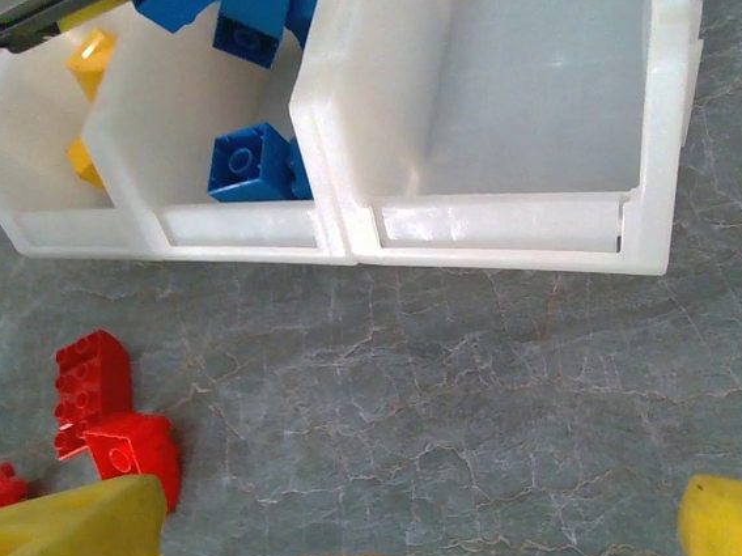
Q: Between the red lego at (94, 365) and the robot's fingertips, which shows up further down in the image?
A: The robot's fingertips.
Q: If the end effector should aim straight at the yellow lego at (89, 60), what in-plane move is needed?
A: Left by 0.193m; up by 0.073m.
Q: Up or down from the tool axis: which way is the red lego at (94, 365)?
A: Down.
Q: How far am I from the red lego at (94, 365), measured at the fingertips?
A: 0.252m.
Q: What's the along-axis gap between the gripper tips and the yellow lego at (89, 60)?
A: 0.258m.
